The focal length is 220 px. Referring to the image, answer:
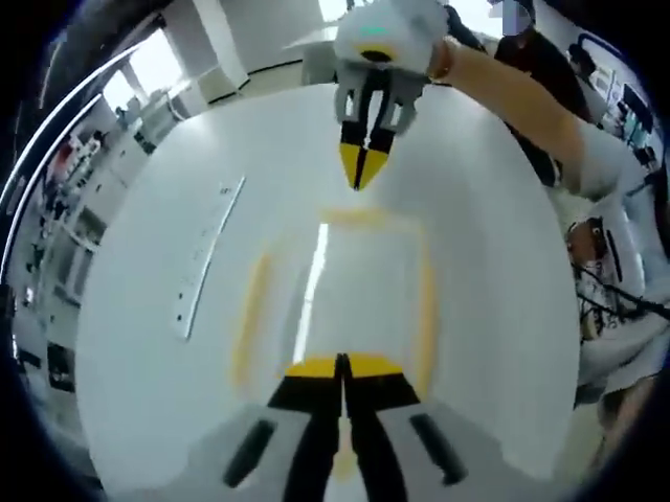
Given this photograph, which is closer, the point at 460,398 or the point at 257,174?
the point at 460,398

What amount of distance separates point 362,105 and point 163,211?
458 millimetres

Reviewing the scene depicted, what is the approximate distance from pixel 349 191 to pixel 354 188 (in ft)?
0.309

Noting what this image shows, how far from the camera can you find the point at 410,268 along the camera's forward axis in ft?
0.798

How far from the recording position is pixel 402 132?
6.91 inches

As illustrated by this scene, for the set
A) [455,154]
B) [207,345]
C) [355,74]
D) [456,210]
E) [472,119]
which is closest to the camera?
[355,74]

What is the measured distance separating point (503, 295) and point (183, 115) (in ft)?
9.895

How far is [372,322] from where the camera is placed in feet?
0.726

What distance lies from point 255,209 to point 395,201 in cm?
20.6

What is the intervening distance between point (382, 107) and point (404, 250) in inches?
6.33

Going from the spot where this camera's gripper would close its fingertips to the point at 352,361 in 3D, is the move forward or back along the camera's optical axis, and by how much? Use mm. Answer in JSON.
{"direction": "back", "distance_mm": 26}

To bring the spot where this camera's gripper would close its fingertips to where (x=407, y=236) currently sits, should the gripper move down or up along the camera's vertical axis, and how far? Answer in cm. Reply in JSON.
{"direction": "up", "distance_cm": 6.8}

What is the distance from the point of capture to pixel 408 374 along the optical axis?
0.625ft

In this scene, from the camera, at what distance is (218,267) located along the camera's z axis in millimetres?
279

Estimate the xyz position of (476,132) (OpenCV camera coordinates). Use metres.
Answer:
(0.291, -0.252, 0.351)

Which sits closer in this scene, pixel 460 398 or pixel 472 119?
pixel 460 398

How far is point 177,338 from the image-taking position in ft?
0.770

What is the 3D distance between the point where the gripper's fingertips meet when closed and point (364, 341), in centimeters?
10.2

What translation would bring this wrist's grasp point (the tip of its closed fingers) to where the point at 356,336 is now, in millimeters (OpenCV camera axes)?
(20, 38, 93)

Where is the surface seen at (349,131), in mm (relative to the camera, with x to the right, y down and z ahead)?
(9, -112, 184)

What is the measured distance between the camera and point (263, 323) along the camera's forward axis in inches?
9.25

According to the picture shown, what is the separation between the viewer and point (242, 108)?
0.553 metres

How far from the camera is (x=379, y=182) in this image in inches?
12.15

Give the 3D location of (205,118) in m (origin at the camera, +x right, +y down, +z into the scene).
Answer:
(-0.494, -0.489, 0.595)

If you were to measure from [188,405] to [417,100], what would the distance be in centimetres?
73.9

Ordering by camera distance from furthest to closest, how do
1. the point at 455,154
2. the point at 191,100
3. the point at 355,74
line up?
the point at 191,100 > the point at 455,154 > the point at 355,74
